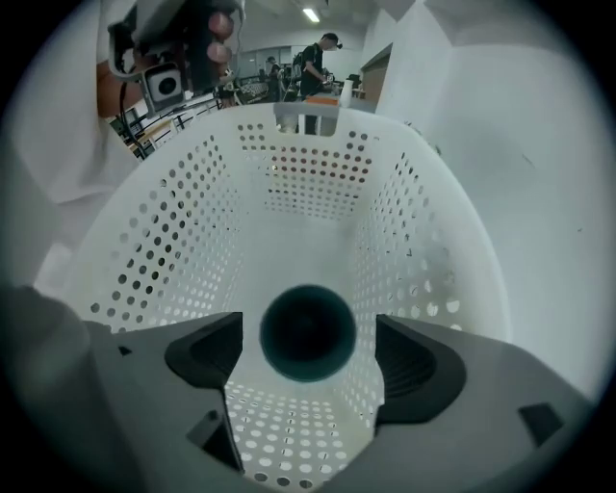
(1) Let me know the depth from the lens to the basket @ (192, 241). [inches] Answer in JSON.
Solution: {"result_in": 6.3}
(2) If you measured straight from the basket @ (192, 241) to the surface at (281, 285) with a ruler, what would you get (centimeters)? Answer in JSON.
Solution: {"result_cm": 15.9}
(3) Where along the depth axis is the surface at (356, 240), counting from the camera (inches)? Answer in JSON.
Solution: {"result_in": 11.0}
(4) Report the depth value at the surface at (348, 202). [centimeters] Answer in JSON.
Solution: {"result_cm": 25.4}
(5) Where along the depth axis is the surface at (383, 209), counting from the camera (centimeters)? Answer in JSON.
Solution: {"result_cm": 19.2}
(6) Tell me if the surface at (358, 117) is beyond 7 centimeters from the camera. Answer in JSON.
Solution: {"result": true}
